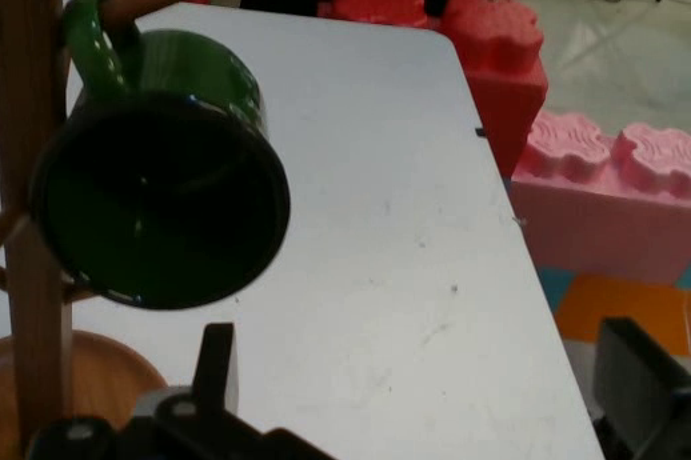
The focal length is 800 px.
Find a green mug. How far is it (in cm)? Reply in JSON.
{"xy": [162, 202], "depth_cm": 35.6}
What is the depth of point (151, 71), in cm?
28.1
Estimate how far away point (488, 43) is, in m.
1.033
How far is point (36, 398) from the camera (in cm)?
41.0
